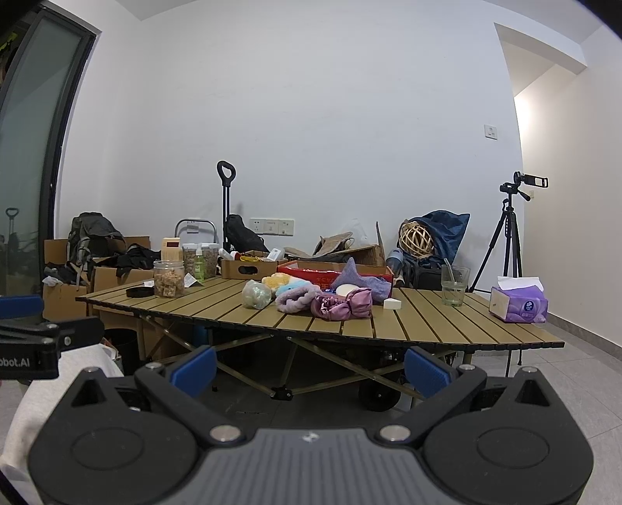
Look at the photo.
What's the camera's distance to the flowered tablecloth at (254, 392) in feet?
Not in this picture.
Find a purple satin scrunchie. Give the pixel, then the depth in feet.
(342, 305), 1.9 ft
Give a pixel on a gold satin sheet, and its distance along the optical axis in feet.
Not in frame.
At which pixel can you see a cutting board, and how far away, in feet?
Not in frame.
